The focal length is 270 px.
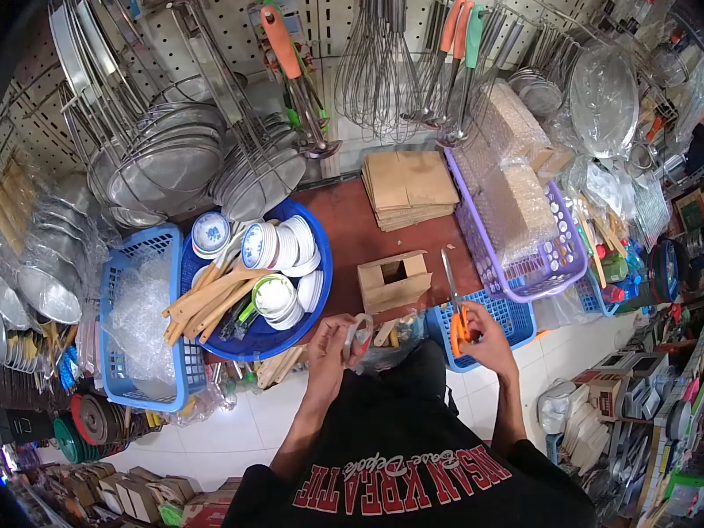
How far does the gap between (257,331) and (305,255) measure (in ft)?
0.705

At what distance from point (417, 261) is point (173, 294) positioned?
1.667 feet

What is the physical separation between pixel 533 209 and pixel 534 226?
0.118ft

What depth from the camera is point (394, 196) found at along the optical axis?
1.995ft

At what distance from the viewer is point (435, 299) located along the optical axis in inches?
25.13

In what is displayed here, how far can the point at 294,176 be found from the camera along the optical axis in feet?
1.314

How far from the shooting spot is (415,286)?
1.630 feet

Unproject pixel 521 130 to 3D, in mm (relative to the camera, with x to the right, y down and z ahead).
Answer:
(295, -238, 368)

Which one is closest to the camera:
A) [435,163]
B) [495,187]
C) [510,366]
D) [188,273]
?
[510,366]

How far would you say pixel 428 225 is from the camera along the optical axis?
0.690m

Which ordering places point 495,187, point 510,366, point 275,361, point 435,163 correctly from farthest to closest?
point 275,361 → point 435,163 → point 495,187 → point 510,366

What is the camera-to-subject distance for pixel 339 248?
27.68 inches

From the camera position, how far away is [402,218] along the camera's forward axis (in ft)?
2.158

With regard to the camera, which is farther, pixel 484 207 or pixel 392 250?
pixel 392 250

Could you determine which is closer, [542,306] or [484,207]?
[484,207]

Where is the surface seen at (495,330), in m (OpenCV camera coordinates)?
(0.240, 0.113, 0.404)

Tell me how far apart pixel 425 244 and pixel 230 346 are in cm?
51.7

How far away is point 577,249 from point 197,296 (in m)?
0.912

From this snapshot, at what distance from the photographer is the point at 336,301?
71.8 centimetres

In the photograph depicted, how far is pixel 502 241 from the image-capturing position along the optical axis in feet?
1.656

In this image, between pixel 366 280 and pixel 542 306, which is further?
pixel 542 306

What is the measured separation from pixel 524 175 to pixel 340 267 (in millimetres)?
486

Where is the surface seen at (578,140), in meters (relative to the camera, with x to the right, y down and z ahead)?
(0.492, -0.274, 0.393)
